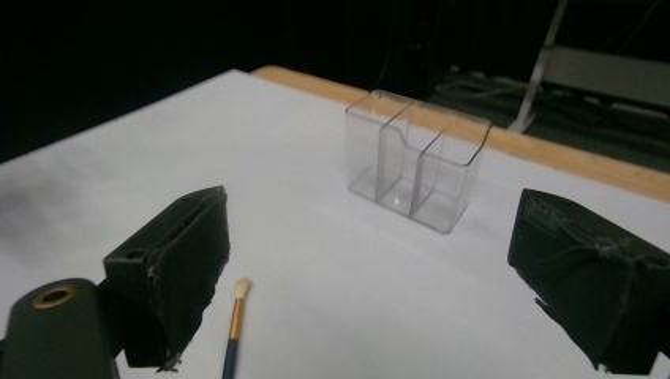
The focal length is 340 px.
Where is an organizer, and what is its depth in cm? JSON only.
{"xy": [397, 138], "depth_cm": 31.4}
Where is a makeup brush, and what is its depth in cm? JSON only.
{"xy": [242, 283], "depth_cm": 30.4}
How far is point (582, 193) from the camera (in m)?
0.388
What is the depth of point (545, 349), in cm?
25.5
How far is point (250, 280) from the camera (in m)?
0.311
